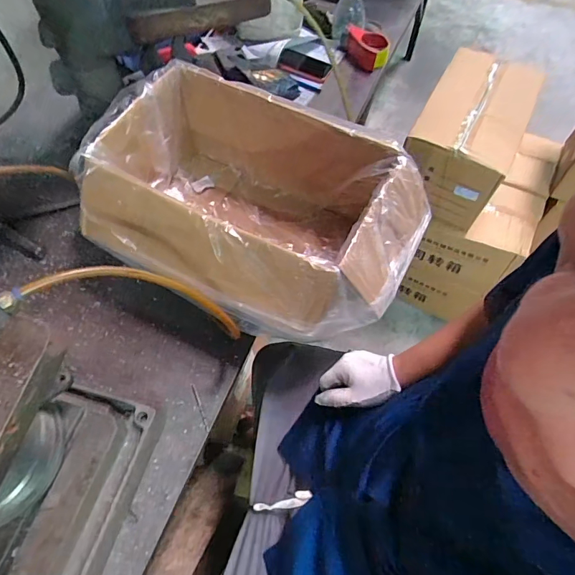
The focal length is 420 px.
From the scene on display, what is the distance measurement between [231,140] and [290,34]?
506 millimetres

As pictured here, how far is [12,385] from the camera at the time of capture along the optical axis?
15.24 inches

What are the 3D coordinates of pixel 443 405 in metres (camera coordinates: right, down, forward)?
(0.152, 0.115, 0.413)

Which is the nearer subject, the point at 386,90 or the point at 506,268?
the point at 506,268

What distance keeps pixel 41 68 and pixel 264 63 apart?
2.099ft

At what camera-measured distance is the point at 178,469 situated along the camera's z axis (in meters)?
0.644

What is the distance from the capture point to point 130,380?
712 mm

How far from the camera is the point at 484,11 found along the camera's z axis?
7.056 ft

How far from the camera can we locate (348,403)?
0.581 meters

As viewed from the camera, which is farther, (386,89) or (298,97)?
(386,89)

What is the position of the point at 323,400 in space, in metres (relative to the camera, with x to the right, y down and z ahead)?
(0.052, 0.161, 0.602)

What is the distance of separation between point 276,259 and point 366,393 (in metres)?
0.222

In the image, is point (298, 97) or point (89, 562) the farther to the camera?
point (298, 97)

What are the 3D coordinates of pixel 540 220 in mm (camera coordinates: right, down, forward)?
(693, -183, 1156)

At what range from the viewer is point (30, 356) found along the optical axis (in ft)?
1.323

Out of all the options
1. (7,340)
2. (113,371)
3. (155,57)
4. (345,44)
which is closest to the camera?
(7,340)

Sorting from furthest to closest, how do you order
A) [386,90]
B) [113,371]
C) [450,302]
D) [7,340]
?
1. [386,90]
2. [450,302]
3. [113,371]
4. [7,340]

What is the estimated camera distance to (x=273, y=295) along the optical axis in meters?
0.603

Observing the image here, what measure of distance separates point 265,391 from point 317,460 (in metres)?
0.201

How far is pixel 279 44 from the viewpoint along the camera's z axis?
1.079m

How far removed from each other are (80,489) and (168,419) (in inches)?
5.91

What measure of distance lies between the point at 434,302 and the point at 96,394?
1.093 metres

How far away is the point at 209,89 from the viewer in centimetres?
76.0
